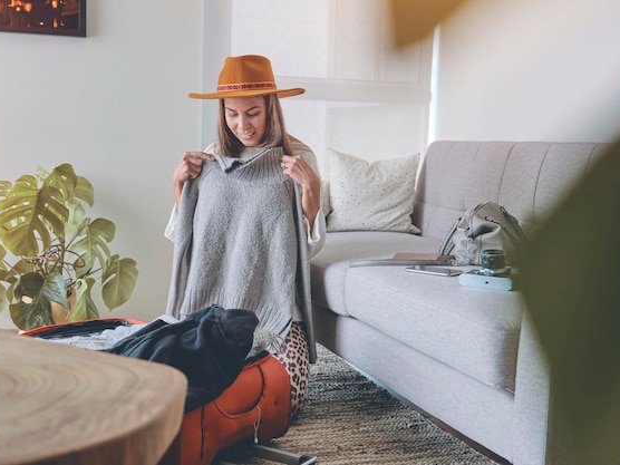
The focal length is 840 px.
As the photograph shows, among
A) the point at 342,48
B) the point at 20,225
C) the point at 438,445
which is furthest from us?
the point at 20,225

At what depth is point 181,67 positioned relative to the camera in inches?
131

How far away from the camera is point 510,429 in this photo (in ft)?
5.58

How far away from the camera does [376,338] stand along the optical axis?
2.28 meters

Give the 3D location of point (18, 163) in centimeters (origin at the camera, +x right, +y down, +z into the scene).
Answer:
(-110, -26, 315)

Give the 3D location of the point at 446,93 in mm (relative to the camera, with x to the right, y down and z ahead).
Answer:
(34, -35, 209)

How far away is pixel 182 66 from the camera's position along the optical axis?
11.0 feet

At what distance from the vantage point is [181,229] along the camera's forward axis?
2451 mm

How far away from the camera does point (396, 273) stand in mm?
2238

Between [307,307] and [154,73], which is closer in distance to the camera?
[307,307]

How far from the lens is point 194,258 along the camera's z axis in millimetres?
2409

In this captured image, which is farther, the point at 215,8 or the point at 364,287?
the point at 215,8

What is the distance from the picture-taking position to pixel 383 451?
2.04 m

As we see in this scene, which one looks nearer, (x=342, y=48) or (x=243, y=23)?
(x=342, y=48)

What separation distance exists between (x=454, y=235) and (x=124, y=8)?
164 cm

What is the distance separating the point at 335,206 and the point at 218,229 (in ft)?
2.62

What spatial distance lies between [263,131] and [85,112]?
1047mm

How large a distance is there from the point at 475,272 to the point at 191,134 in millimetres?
1692

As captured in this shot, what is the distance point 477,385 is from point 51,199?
1.64 metres

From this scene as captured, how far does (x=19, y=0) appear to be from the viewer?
3061 millimetres

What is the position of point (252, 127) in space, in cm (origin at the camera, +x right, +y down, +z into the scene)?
(-17, -31, 244)

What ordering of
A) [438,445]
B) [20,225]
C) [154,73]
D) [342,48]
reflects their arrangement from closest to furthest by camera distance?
[342,48] → [438,445] → [20,225] → [154,73]

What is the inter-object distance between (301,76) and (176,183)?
879mm
